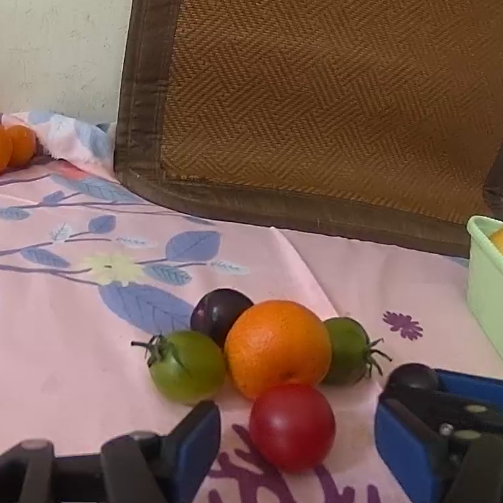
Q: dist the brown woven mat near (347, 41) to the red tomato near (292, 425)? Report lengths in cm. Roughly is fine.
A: 32
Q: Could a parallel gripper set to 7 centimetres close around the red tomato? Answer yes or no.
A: Yes
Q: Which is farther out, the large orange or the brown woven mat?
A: brown woven mat
